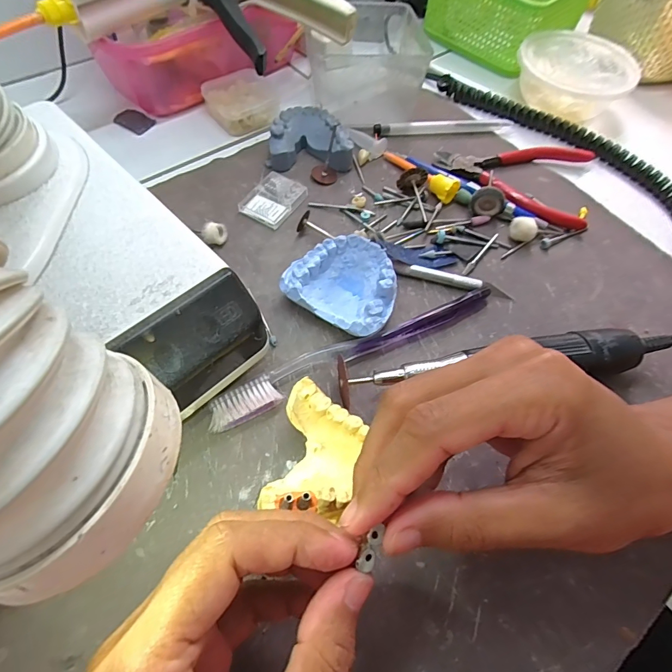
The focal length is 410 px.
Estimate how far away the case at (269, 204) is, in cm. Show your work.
Edges: (292, 179), (254, 220)
Actual span parallel to the image plane ~ 4.2 cm
Apparent span = sqrt((292 - 254)**2 + (220 - 179)**2) = 56 px
Depth = focal length * actual span / apparent span = 410 * 4.2 / 56 = 30.8 cm
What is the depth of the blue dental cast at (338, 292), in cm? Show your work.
Edges: (293, 262), (388, 320)
Actual span parallel to the image plane ~ 7.1 cm
Apparent span = sqrt((388 - 293)**2 + (320 - 262)**2) = 111 px
Depth = focal length * actual span / apparent span = 410 * 7.1 / 111 = 26.2 cm
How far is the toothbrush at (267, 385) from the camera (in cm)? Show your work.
Edges: (211, 419), (488, 286)
Actual span parallel to the image plane ~ 18.5 cm
Apparent span = sqrt((488 - 211)**2 + (419 - 286)**2) = 307 px
Depth = focal length * actual span / apparent span = 410 * 18.5 / 307 = 24.7 cm
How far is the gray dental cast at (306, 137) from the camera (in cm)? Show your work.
Edges: (268, 143), (353, 144)
Actual span parallel to the image plane ~ 6.9 cm
Apparent span = sqrt((353 - 268)**2 + (144 - 143)**2) = 85 px
Depth = focal length * actual span / apparent span = 410 * 6.9 / 85 = 33.3 cm
